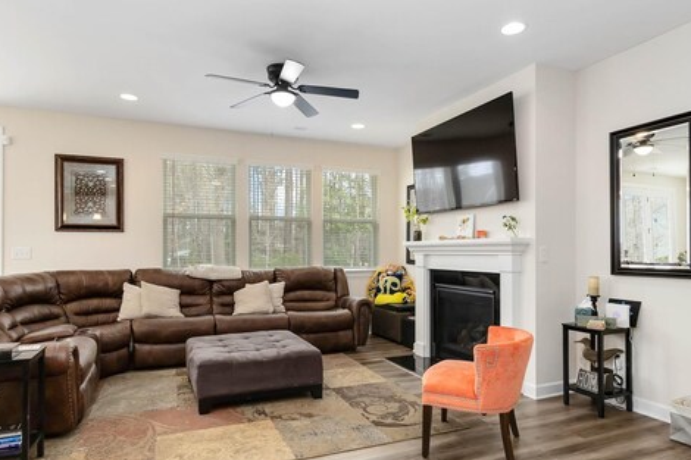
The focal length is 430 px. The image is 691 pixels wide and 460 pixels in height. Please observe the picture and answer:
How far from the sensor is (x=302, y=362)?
3373 mm

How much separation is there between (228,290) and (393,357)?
7.06 feet

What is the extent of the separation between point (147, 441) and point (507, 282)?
3.03 meters

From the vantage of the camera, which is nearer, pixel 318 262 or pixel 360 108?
pixel 360 108

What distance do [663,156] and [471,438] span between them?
2457 mm

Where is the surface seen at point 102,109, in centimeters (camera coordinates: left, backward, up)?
(273, -490, 134)

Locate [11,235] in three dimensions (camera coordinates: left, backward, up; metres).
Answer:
(3.71, -4.76, -0.08)

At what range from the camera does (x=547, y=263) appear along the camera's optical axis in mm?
3637

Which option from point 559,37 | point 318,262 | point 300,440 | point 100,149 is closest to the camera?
point 300,440

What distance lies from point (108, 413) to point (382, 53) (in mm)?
3496

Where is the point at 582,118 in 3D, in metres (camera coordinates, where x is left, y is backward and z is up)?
(-2.05, -3.78, 0.95)

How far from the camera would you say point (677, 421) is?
106 inches

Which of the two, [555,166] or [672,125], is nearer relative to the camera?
[672,125]

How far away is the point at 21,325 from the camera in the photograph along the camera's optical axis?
12.8 ft

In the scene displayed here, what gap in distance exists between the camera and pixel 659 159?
10.5 feet

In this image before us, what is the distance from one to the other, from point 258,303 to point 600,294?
11.6 feet

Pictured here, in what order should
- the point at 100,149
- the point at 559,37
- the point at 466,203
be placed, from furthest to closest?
the point at 100,149 > the point at 466,203 > the point at 559,37

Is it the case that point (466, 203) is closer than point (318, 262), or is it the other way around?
point (466, 203)

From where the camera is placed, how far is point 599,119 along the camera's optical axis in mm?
3638

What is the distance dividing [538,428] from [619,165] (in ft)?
6.98

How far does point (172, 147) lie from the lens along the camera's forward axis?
18.1 ft

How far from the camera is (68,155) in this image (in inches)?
198

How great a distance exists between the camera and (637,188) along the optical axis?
10.8 ft
